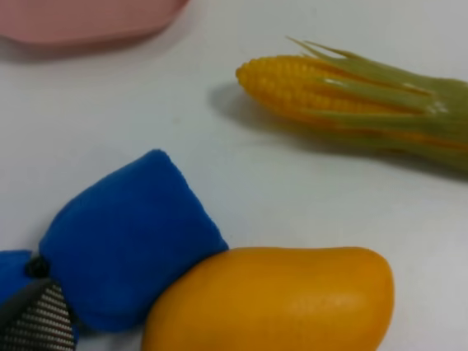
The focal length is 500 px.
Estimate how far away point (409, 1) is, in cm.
37.0
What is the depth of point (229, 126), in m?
0.312
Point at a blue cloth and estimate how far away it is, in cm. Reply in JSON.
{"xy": [130, 235], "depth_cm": 23.1}
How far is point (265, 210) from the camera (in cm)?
29.4
